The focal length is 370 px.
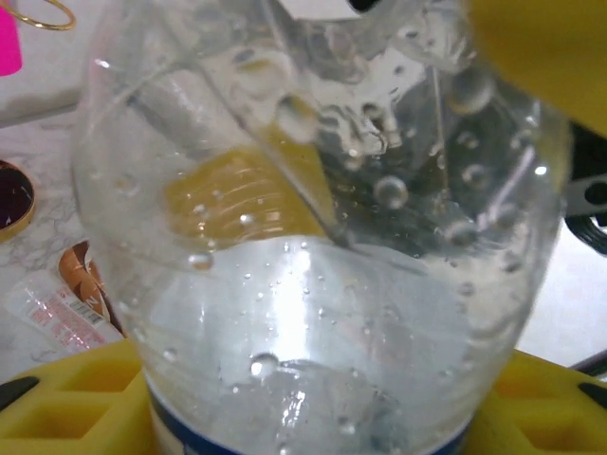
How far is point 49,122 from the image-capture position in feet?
2.033

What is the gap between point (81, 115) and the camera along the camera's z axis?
0.664 m

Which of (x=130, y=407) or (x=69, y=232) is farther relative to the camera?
(x=69, y=232)

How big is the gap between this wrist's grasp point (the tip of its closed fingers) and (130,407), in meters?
0.046

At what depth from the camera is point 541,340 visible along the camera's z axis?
64.7cm

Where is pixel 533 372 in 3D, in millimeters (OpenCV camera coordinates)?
(41, 26, 66)

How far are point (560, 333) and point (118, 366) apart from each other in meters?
0.746

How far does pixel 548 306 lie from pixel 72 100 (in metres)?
0.921

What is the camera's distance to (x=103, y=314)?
0.424 m

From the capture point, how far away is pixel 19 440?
0.050m

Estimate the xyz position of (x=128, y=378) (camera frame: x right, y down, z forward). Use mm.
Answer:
(-33, 29, 69)

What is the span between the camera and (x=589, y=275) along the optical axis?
0.559 metres

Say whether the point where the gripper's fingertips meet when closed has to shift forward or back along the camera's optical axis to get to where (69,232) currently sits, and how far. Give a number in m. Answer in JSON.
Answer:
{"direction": "forward", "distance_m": 0.415}

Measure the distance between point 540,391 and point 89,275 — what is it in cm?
46.7

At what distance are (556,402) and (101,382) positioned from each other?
7.6 centimetres

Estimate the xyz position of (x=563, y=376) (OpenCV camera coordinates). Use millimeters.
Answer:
(46, 27, 65)

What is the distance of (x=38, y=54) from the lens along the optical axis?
57.6cm

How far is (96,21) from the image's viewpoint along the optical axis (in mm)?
621

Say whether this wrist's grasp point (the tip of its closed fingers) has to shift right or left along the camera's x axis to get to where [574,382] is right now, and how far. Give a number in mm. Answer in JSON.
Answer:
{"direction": "right", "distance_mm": 46}

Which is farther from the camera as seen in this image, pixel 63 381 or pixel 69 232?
pixel 69 232

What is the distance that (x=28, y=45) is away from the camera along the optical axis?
553 mm

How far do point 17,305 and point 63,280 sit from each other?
0.165ft

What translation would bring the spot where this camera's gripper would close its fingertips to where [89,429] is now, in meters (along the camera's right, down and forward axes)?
(-0.035, 0.003, -0.037)

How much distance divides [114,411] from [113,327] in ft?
1.339
